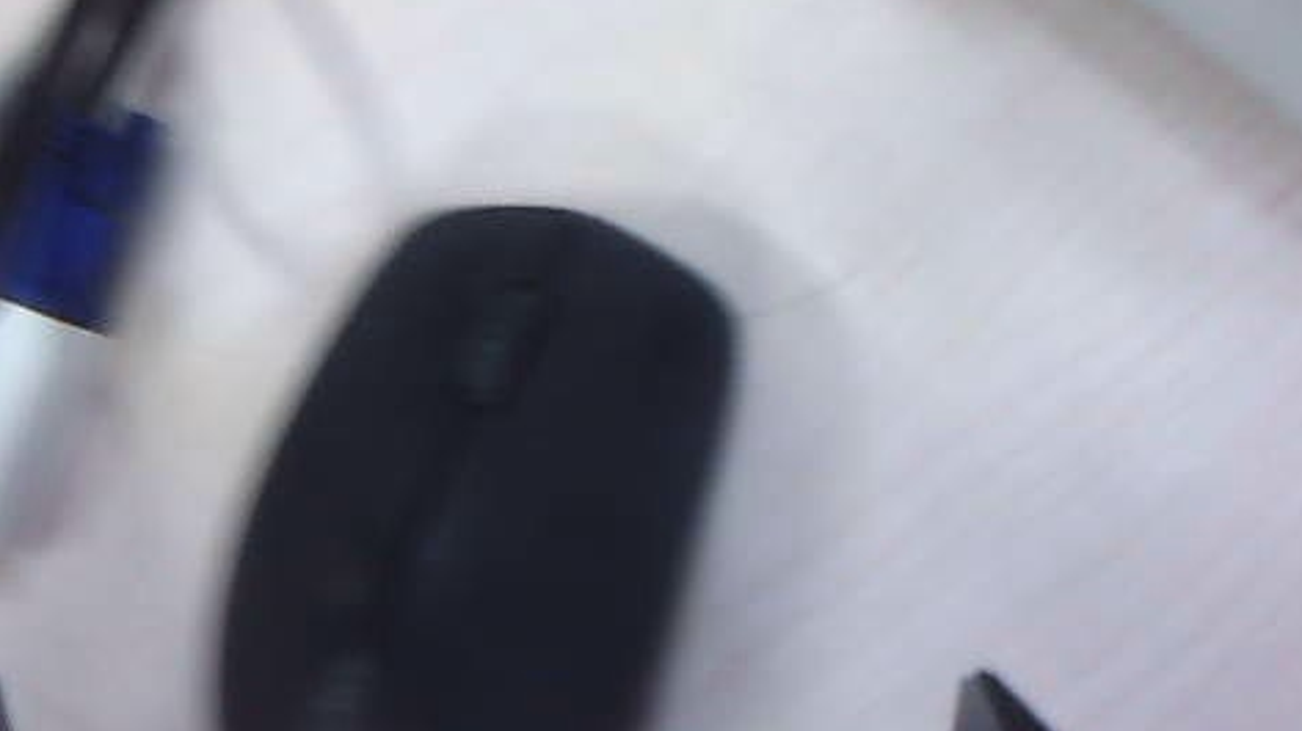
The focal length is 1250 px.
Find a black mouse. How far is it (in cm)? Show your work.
Position in the image: (456, 577)
Edge pixels: (266, 486), (673, 598)
Apparent span = √((673 - 266)² + (598 - 486)²) = 422 px
Physical span ≈ 5.6 cm
Distance from the camera = focal length × physical span / apparent span = 1250 × 5.6 / 422 = 16.6 cm
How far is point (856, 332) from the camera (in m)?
0.181
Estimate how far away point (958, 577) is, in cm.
16.7
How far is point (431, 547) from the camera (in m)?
0.155
